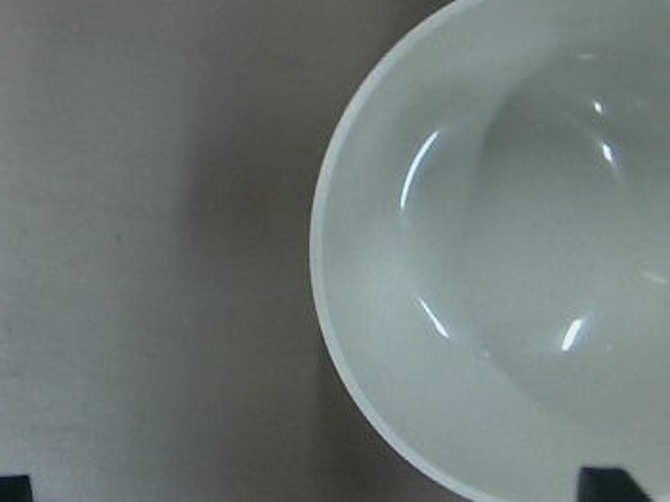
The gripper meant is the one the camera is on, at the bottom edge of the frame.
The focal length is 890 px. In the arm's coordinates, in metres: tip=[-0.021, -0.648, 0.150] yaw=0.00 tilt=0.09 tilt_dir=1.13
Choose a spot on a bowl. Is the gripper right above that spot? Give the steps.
Bowl: at (575, 212)
Where the gripper would land: (253, 324)
Gap right in the picture ≈ 0.113 m
Gap up in the picture ≈ 0.037 m
Picture right, in the arm's axes = (cos(yaw), sin(yaw)) = (cos(0.00), sin(0.00)) = (1.000, 0.000)
Picture up, in the arm's axes = (-sin(yaw), cos(yaw)) = (0.000, 1.000)
Move = gap right · picture right + gap up · picture up = 0.113 · (1.000, 0.000) + 0.037 · (0.000, 1.000) = (0.113, 0.037) m
Target = tip + move = (-0.021, -0.648) + (0.113, 0.037) = (0.092, -0.611) m
Length of the move = √(0.113² + 0.037²) = 0.119 m
Lined up (within 0.02 m)? 0.119 ≥ 0.02, so no
